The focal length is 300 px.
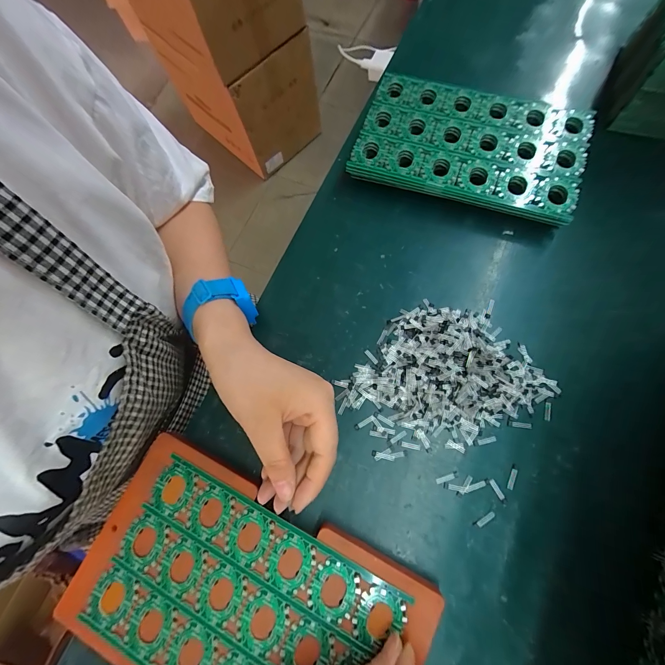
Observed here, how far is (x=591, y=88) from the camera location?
36.6 centimetres

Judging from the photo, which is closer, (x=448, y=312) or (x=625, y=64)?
(x=448, y=312)

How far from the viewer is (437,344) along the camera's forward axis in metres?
0.25

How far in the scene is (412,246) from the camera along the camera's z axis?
291 millimetres

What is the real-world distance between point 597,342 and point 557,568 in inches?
6.94

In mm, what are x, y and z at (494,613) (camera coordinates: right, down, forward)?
(112, 194, 210)

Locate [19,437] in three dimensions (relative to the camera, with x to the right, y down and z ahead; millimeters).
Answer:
(-172, 58, 168)

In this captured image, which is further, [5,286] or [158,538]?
[158,538]

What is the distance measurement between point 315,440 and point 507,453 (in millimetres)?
154

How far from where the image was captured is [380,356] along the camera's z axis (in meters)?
0.26

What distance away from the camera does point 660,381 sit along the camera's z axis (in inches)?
9.66

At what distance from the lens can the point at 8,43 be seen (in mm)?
137

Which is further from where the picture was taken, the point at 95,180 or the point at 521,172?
the point at 521,172

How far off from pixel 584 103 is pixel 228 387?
52.0 centimetres

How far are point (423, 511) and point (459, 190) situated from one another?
0.901ft

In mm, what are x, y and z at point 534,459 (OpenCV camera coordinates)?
(155, 98, 234)

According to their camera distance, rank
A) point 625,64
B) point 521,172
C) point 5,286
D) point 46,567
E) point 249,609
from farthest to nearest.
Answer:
point 46,567 > point 625,64 > point 521,172 > point 249,609 > point 5,286

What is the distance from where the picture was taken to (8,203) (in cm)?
13.9

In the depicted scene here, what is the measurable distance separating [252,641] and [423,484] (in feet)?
0.51

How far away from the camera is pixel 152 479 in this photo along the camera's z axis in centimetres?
23.7

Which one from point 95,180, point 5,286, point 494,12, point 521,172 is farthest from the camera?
point 494,12

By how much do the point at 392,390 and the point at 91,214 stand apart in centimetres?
23.5

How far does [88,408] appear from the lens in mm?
190
